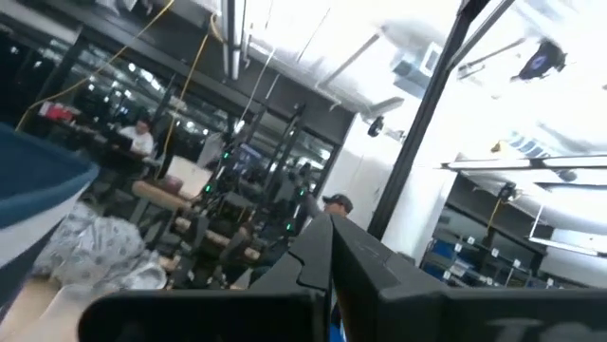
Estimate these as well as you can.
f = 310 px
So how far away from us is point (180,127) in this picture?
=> About 435.8 cm
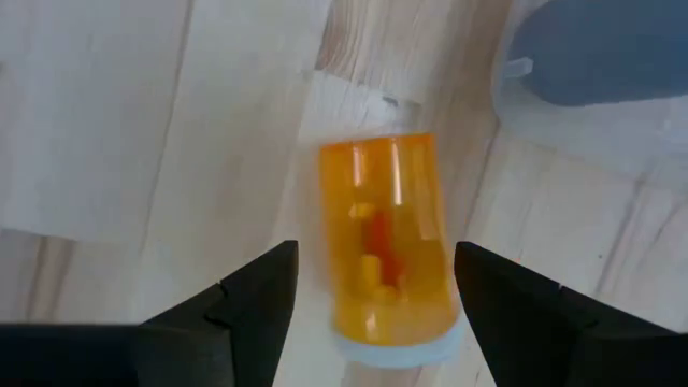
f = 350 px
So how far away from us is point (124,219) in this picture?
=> About 12.3 cm
